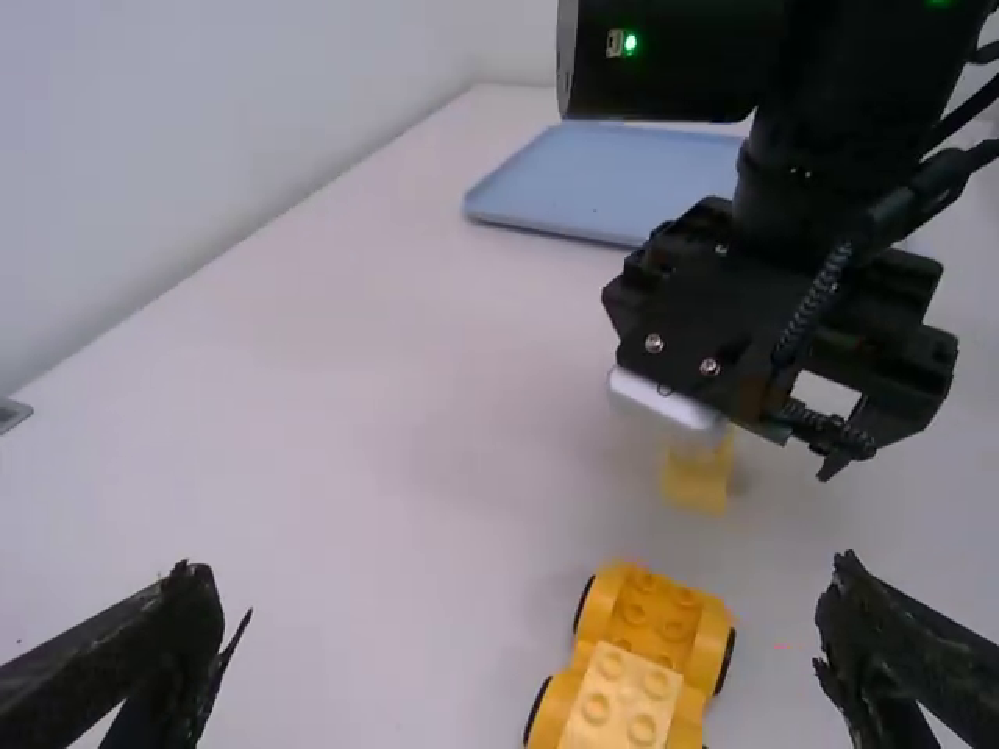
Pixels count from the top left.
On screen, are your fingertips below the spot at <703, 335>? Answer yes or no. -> Yes
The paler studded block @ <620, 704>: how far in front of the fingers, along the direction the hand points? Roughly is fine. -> ~7 cm
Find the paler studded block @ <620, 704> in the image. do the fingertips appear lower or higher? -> Higher
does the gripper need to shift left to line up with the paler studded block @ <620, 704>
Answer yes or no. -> No
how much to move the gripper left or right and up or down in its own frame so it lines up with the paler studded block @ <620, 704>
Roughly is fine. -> Right by 4 cm, down by 12 cm
